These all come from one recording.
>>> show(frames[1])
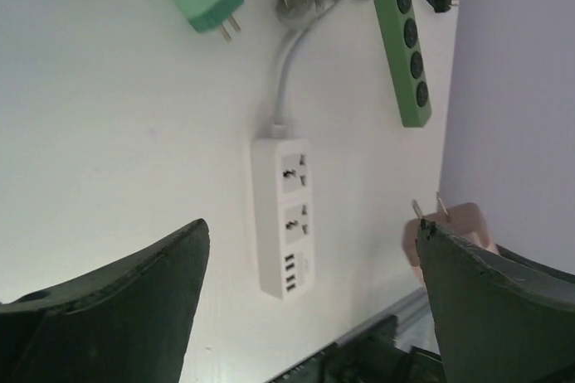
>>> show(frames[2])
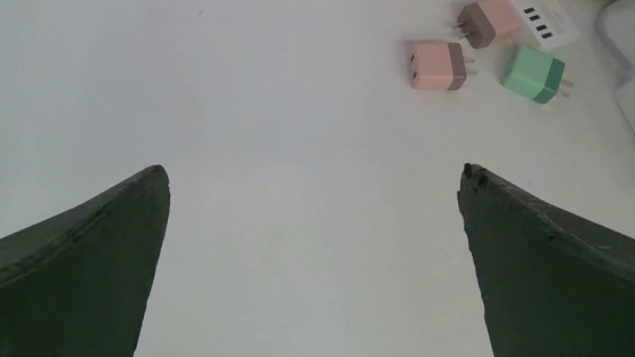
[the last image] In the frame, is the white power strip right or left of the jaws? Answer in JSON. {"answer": "right"}
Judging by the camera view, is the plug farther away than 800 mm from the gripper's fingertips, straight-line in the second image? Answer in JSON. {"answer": false}
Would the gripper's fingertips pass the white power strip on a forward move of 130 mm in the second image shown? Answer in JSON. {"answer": false}
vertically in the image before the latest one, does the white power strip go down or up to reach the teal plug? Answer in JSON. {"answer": "up"}
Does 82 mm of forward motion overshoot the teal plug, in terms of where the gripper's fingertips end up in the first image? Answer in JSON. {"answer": false}
